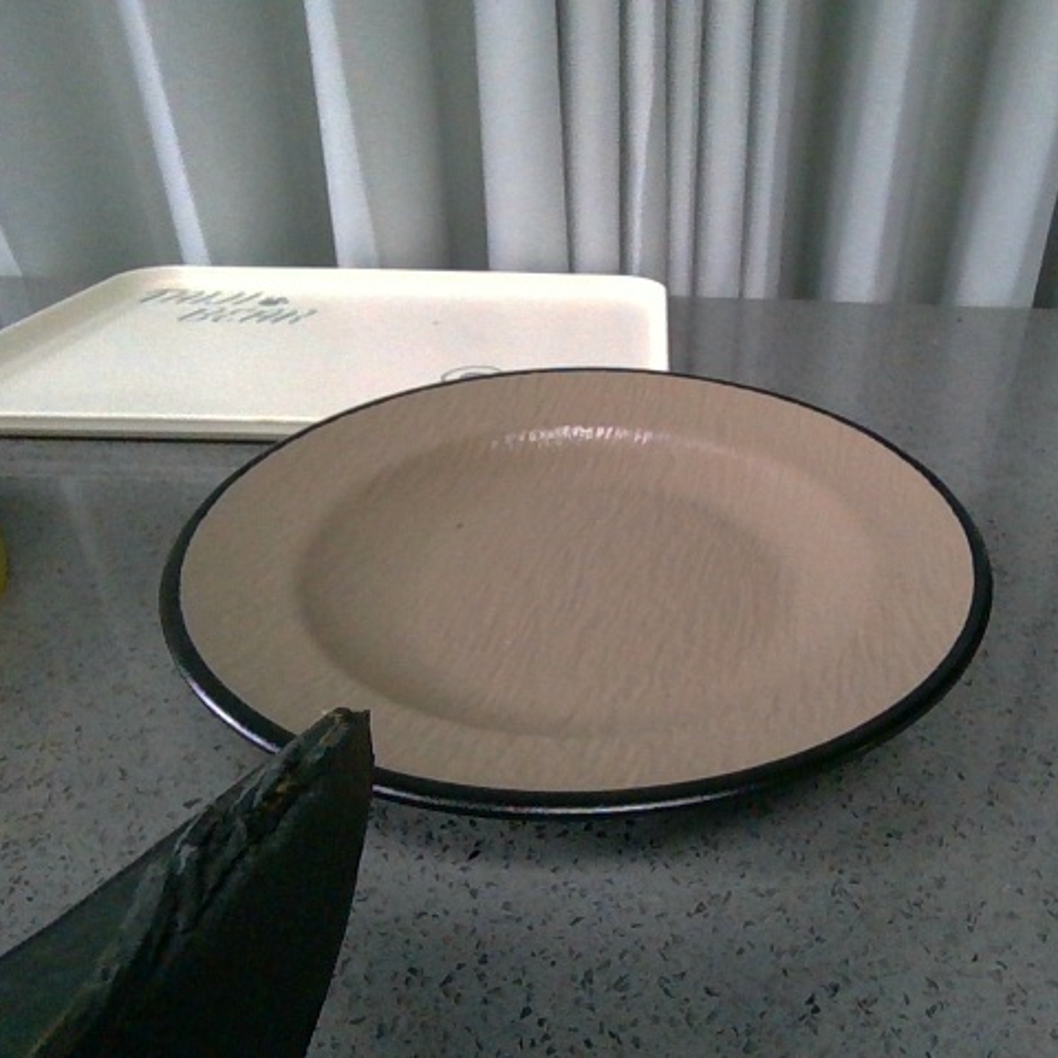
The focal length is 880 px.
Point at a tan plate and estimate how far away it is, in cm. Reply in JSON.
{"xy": [596, 589], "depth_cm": 27.0}
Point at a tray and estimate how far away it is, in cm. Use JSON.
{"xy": [164, 351], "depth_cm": 51.0}
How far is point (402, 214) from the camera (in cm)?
62.6
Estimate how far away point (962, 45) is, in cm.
57.4
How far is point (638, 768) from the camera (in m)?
0.172
